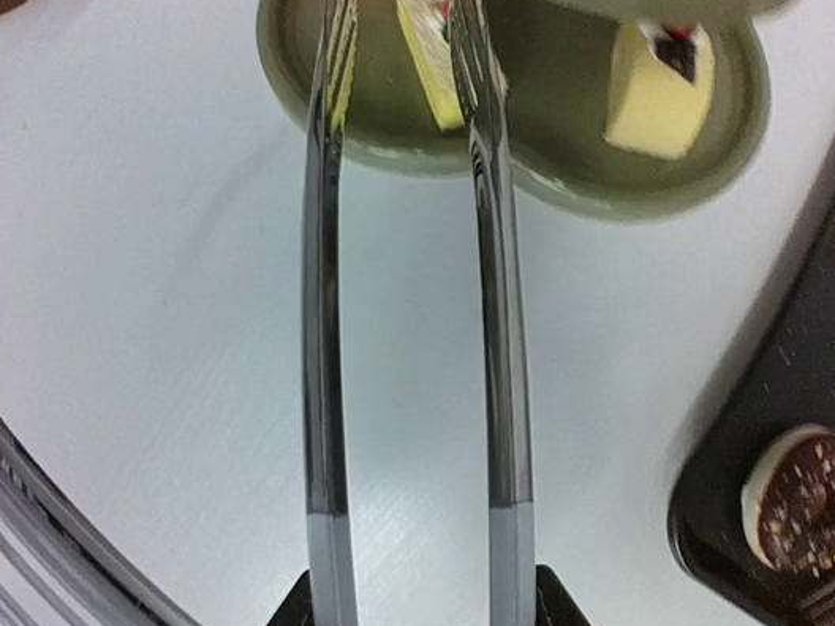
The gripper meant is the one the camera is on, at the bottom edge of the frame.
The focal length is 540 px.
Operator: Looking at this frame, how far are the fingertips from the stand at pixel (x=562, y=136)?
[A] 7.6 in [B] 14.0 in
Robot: A
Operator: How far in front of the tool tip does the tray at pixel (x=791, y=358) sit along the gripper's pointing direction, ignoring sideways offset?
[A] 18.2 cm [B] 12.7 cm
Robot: B
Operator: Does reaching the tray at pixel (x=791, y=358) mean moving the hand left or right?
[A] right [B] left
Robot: A
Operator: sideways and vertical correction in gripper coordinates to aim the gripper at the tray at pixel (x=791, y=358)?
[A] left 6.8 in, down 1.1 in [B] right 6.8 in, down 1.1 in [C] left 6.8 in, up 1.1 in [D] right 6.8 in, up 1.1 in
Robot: B
